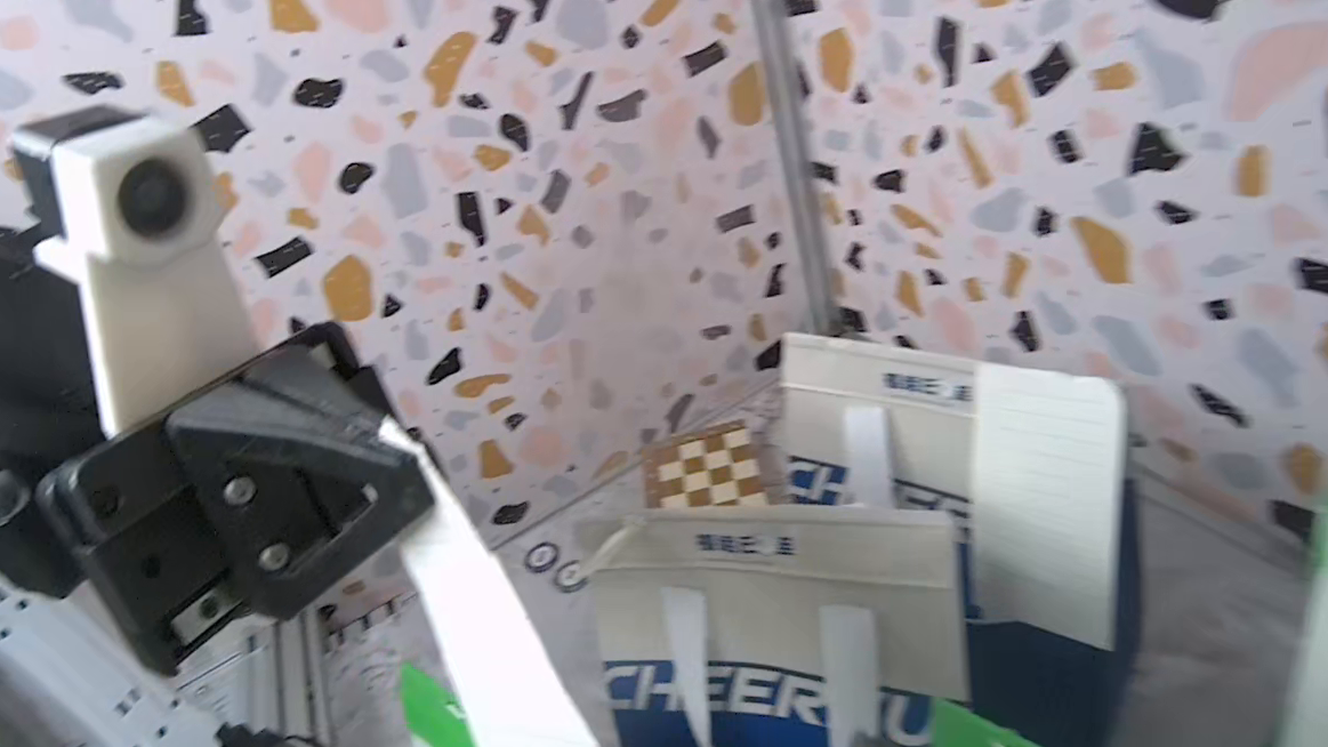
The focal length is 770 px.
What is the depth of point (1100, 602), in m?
0.400
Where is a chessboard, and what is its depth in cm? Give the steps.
Location: (701, 471)
Edges: (644, 466), (757, 462)
Apparent size = √((757 - 644)² + (466 - 462)²) = 113 px
Real size ≈ 12.3 cm
Depth = focal length × real size / apparent size = 770 × 12.3 / 113 = 83.8 cm
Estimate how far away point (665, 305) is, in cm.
95.2
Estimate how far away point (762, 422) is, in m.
0.894
